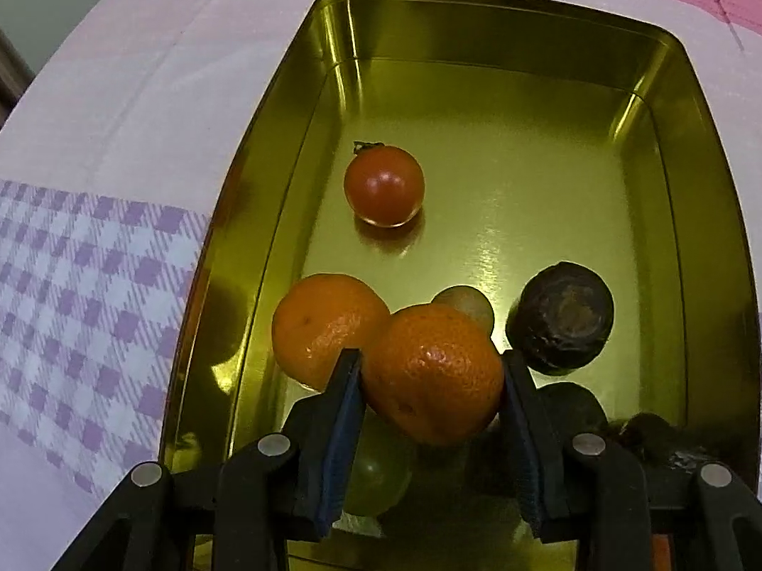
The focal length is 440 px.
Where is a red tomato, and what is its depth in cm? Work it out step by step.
Location: (383, 185)
Opposite edges: (374, 227), (394, 146)
Apparent size = sqrt((394 - 374)^2 + (227 - 146)^2) = 83 px
Actual size: about 3.1 cm
Distance from the camera = focal length * actual size / apparent size = 440 * 3.1 / 83 = 16.4 cm
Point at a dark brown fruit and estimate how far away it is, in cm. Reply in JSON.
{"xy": [567, 318], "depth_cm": 13.9}
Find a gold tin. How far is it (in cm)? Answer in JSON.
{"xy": [716, 194], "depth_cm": 14.1}
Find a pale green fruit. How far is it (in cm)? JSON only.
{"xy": [375, 471], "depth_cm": 11.2}
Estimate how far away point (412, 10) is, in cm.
18.4
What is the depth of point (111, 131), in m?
0.20
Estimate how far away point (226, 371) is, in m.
0.13
